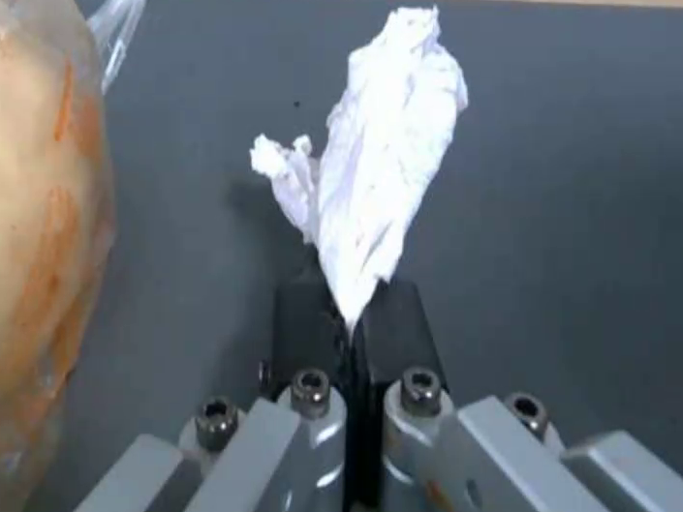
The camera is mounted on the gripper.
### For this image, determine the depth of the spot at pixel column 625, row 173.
Approx. 21.0 centimetres

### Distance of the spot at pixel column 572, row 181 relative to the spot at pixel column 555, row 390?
Approx. 8.1 centimetres

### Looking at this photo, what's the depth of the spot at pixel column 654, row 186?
Approx. 20.9 centimetres

